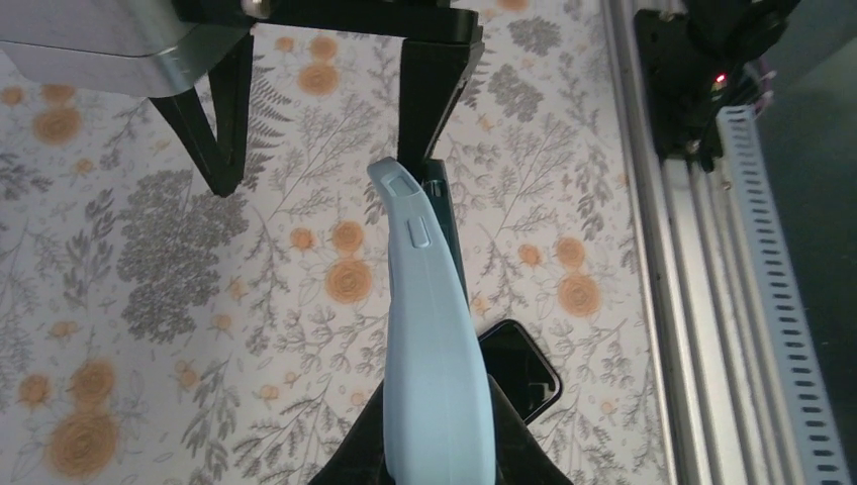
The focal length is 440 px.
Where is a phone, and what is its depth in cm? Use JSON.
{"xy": [518, 368], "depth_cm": 35.1}
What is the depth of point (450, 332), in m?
0.07
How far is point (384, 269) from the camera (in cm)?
38.0
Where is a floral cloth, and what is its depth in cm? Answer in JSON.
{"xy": [194, 302], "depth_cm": 35.2}
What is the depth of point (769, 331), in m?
0.39
